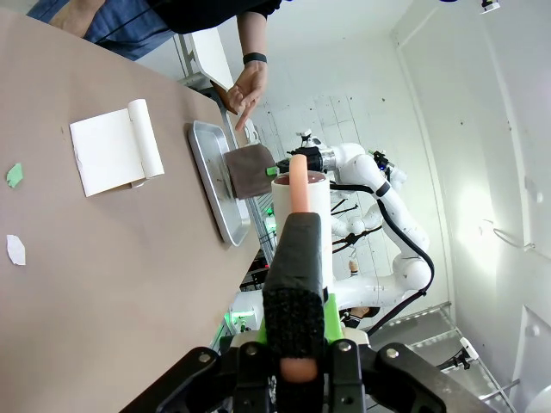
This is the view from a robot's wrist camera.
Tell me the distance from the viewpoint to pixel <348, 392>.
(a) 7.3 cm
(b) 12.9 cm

(a) 7.3 cm

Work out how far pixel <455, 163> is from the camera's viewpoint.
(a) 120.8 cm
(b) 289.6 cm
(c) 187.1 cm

(b) 289.6 cm

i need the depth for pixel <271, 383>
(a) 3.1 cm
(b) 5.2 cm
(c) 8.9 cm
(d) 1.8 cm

(c) 8.9 cm

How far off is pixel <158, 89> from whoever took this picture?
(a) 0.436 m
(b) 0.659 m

(b) 0.659 m

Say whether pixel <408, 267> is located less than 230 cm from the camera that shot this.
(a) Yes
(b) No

(a) Yes

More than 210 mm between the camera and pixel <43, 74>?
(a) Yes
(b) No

(a) Yes

